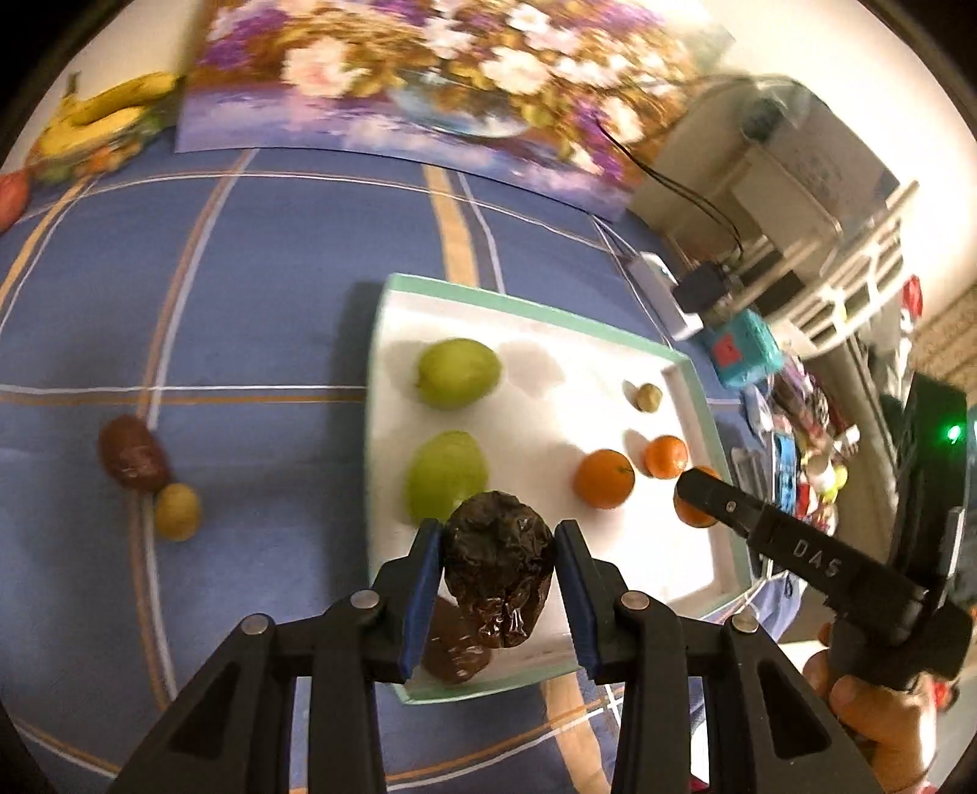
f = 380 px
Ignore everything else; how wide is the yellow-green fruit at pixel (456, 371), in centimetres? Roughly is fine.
5 cm
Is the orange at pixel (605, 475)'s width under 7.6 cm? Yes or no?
yes
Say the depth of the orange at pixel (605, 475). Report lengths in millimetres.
213 mm
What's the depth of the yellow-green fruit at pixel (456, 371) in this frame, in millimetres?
192 mm
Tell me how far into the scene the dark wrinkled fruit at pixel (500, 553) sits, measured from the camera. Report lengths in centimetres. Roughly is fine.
11 cm
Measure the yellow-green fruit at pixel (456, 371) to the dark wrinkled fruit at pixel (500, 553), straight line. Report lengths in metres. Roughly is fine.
0.11 m
